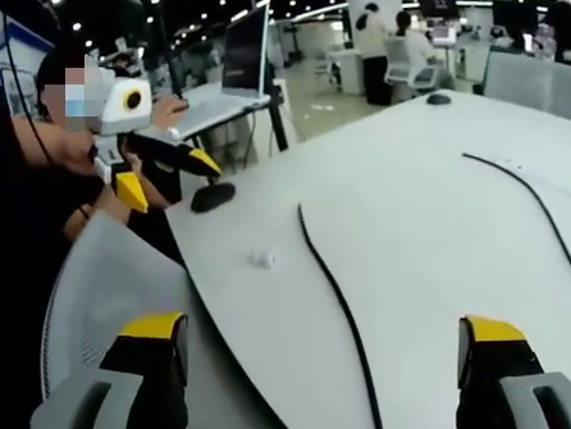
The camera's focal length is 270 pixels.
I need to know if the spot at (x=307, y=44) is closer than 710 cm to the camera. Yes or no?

Yes

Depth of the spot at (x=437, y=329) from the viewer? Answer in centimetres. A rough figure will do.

23 cm

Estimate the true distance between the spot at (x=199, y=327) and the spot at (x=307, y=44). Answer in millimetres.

5822 mm

